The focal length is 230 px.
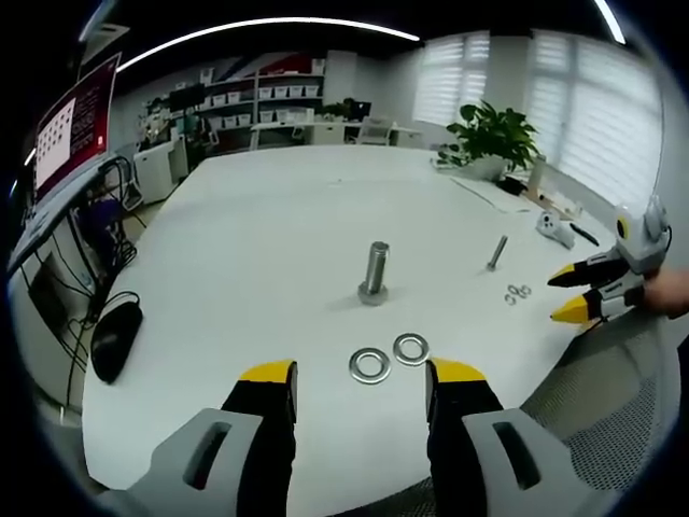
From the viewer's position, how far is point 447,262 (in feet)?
1.062

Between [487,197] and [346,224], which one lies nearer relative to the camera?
[346,224]

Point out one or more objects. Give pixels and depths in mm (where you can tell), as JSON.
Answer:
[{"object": "white table", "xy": [259, 237], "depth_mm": 335}, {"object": "monitor", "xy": [74, 124]}, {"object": "black mouse", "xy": [113, 335]}, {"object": "potted plant", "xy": [494, 136], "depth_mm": 723}, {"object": "thick threaded stud", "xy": [375, 275], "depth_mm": 230}]

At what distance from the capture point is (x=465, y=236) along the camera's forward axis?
0.396m

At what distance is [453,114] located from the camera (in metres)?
2.638

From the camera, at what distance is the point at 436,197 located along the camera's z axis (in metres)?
0.547

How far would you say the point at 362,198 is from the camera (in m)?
0.485

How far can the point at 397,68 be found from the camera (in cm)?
343.7

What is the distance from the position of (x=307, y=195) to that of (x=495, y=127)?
846mm

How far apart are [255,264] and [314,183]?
0.329 meters

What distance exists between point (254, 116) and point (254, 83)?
84.5 centimetres

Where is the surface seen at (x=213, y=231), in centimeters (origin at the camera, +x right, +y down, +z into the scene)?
(-25.4, -5.5, 34.0)

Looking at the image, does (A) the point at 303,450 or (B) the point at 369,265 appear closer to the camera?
(A) the point at 303,450

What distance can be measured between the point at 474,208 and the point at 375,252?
444 mm

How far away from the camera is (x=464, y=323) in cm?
23.3

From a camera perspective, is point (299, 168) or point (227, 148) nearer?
point (299, 168)

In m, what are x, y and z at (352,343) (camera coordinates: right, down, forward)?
(-0.005, 0.077, 0.208)

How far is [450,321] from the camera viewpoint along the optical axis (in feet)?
0.772
